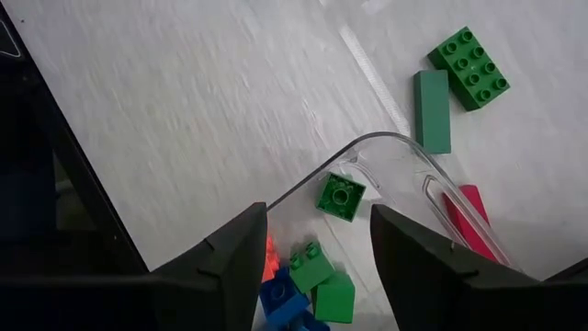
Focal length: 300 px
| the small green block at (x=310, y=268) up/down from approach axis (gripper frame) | down by 10.7 cm |
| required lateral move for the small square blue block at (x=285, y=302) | left |
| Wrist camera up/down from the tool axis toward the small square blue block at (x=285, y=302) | down |
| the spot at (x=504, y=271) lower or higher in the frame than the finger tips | lower |
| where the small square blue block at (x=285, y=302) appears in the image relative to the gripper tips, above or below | below |
